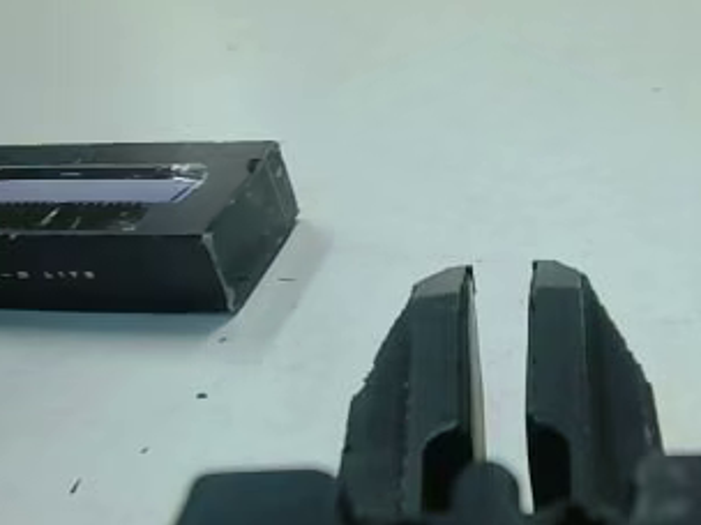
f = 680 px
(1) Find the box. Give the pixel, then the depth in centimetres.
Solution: (x=70, y=275), 20.4 centimetres
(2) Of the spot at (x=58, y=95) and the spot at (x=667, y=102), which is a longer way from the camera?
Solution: The spot at (x=58, y=95) is further away.
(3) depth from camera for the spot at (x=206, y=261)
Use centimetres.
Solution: Its depth is about 18.9 centimetres.
